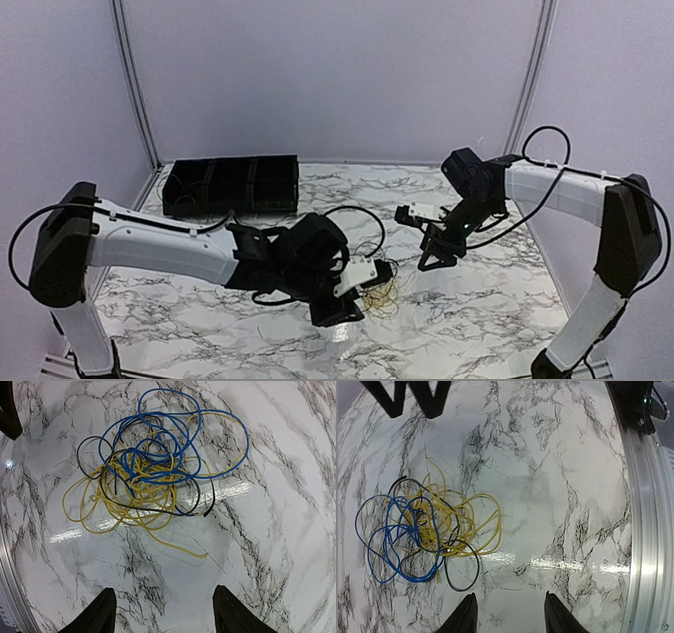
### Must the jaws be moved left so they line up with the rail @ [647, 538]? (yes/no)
No

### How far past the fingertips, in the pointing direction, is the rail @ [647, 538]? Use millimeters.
About 80 millimeters.

